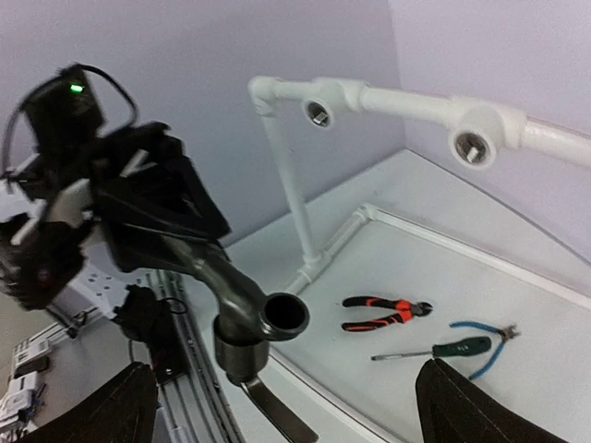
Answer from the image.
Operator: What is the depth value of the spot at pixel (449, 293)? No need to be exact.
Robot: Roughly 514 mm.
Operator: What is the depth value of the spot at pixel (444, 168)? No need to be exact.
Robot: Roughly 762 mm.
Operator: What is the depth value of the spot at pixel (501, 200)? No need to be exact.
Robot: Roughly 635 mm.
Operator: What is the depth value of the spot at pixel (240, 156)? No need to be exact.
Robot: Roughly 665 mm.
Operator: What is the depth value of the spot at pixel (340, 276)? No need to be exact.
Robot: Roughly 614 mm.
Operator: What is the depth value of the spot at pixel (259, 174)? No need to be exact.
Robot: Roughly 709 mm.
